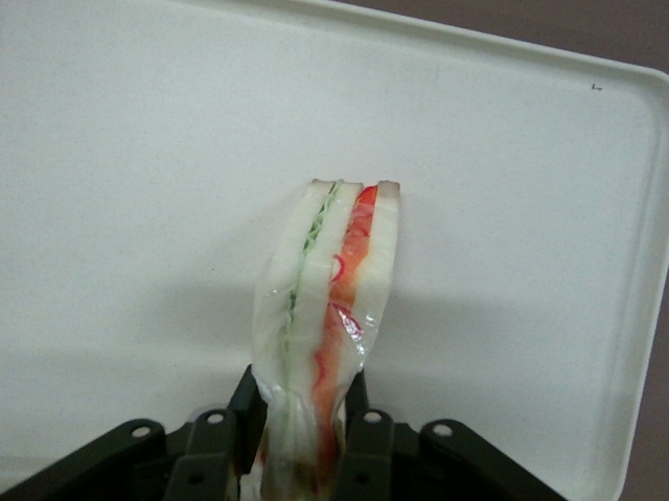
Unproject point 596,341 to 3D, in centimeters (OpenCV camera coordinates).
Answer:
(15.1, 5.0, 23.5)

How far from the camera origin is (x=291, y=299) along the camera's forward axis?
142mm

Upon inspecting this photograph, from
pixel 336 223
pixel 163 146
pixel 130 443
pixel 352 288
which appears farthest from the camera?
pixel 163 146

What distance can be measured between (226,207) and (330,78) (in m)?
0.084

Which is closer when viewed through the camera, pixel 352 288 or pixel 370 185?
pixel 352 288

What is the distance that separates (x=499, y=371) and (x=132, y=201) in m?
0.216

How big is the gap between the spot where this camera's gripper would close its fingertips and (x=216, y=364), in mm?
71

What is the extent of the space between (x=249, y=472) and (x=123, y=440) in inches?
1.63

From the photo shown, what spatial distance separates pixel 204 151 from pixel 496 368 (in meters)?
0.196

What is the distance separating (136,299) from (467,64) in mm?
211

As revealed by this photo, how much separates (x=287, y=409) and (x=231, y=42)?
0.573 ft

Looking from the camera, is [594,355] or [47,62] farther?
[594,355]

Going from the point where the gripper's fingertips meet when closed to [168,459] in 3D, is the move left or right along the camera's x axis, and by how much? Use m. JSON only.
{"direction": "left", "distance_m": 0.032}

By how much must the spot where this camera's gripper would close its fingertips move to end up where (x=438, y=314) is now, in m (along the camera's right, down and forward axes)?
(0.067, -0.020, 0.056)

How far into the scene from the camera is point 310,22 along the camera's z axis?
0.203 metres

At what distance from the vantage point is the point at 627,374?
239mm

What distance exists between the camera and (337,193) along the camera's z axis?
0.195m

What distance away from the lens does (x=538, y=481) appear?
0.090 metres

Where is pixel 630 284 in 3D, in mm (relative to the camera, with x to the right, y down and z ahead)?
(171, 17, 234)

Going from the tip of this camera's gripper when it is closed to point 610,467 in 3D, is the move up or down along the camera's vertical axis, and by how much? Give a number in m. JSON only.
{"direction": "down", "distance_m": 0.075}

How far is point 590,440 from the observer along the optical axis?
0.241 meters

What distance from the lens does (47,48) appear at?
191 mm

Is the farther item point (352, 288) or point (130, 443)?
point (352, 288)

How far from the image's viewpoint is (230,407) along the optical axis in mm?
127

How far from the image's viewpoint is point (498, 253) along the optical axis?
0.222m

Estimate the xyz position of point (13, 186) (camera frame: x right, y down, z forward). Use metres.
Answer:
(-0.157, -0.034, 0.195)

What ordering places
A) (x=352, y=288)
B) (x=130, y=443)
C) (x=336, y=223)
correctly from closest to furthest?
(x=130, y=443)
(x=352, y=288)
(x=336, y=223)
